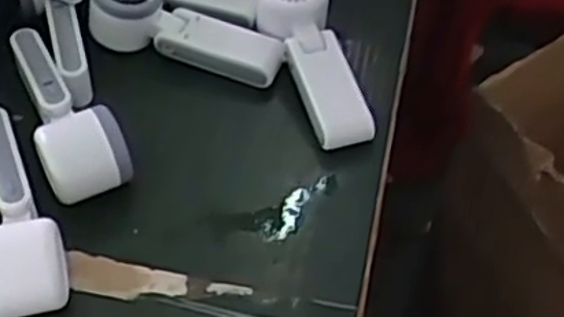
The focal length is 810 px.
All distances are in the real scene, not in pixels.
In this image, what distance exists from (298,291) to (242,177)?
105mm

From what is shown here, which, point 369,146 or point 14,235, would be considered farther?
point 369,146

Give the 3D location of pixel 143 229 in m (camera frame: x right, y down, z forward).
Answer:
(-0.097, 0.050, 0.562)

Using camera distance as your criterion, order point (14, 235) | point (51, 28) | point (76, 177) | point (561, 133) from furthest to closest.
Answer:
1. point (561, 133)
2. point (51, 28)
3. point (76, 177)
4. point (14, 235)

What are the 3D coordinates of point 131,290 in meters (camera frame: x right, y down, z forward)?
(-0.100, 0.088, 0.535)

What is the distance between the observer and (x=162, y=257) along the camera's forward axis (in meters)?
0.547

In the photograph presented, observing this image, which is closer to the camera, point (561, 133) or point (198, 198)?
point (198, 198)

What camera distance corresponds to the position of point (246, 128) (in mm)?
645

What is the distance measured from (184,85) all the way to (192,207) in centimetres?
14.4

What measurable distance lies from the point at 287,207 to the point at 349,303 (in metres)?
0.087

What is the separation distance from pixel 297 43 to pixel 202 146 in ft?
0.366

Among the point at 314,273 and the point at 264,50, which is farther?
the point at 264,50

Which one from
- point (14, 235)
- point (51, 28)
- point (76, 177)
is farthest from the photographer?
point (51, 28)

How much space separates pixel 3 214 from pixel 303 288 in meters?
0.203

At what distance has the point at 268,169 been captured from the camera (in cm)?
60.6

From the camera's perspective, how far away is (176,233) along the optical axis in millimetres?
558

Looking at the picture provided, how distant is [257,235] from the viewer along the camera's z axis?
0.566m

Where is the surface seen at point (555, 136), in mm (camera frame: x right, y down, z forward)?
(362, -29, 1095)

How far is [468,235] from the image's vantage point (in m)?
0.911

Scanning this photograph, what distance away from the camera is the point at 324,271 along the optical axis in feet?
1.788

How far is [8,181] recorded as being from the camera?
0.530 m

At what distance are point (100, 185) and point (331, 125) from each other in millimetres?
175

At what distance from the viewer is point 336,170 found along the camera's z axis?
1.995ft
